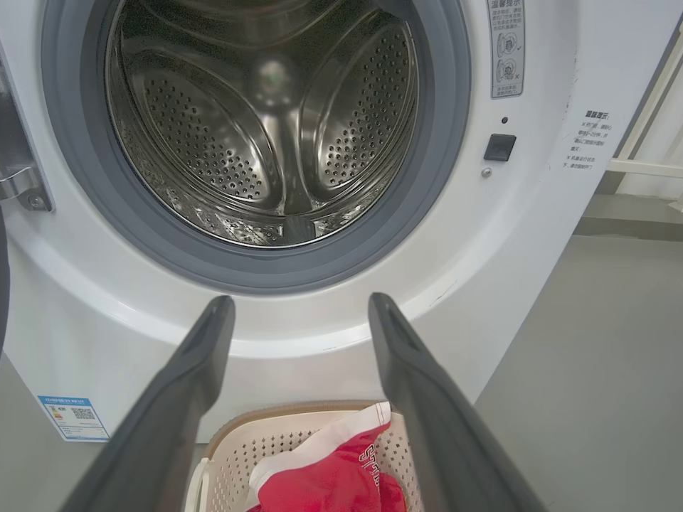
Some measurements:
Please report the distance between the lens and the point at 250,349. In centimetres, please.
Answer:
about 39.2 centimetres
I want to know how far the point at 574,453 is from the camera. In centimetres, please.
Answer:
about 58.4 centimetres
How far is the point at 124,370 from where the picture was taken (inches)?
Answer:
about 15.0 inches
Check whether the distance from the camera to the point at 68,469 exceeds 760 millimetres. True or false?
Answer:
false
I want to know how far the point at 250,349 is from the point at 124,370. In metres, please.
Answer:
about 0.155 metres
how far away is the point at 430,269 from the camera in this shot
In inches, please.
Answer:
about 14.4 inches
